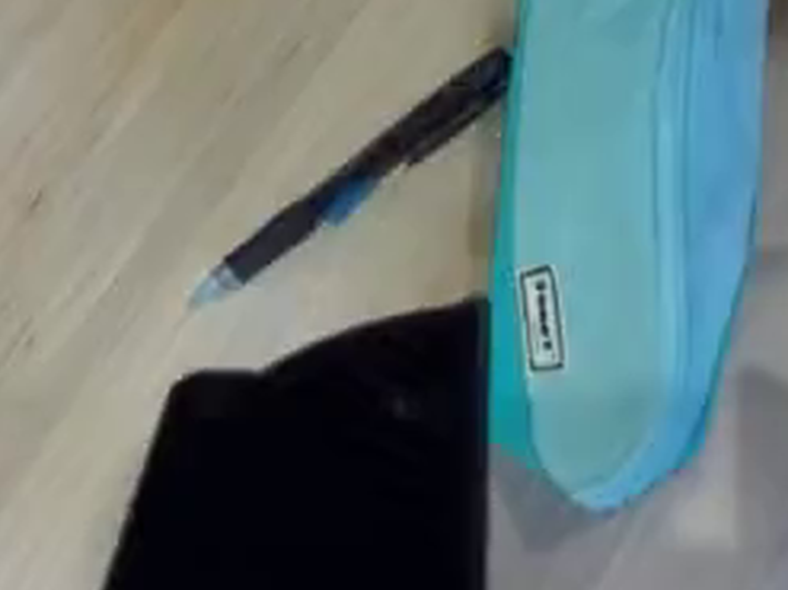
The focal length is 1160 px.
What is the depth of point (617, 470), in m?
0.349
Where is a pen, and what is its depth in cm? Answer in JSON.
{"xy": [460, 100], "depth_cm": 42.2}
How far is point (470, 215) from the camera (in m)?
0.421
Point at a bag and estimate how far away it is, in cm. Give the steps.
Position in the image: (623, 215)
Edges: (507, 139), (759, 156)
Size in pixels = √((759 − 507)² + (156 − 139)²) = 253 px
Physical size ≈ 8.0 cm
Distance from the camera = focal length × physical size / size in pixels = 1160 × 8.0 / 253 = 36.7 cm
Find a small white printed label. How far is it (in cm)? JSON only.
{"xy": [540, 279], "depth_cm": 36.5}
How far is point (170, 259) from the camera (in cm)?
41.2
